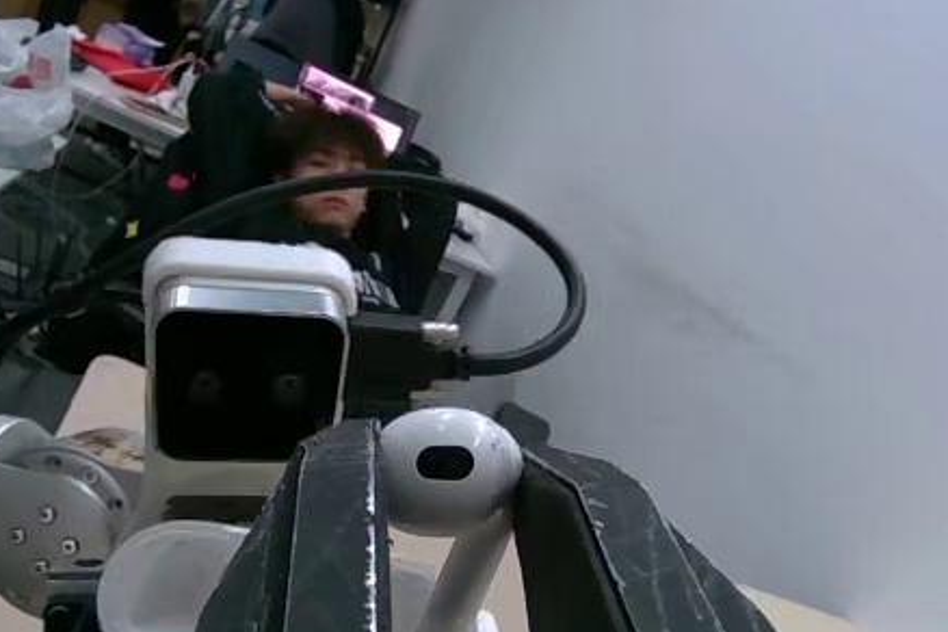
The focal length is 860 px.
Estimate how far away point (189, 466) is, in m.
0.20
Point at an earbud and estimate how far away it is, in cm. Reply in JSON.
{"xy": [451, 464], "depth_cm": 9.5}
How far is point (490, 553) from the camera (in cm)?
11.1
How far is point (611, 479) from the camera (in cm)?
8.3
